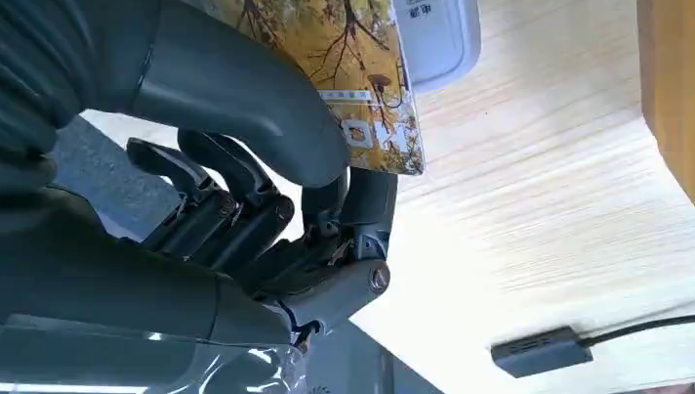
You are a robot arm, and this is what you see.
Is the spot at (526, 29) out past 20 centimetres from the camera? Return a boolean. False
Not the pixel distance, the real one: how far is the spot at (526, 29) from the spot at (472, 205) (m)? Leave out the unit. 0.099
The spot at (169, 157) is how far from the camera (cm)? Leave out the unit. 14.9
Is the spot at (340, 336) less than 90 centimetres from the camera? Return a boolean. False
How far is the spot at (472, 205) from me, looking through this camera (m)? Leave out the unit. 0.221
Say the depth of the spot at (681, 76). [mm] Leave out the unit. 121
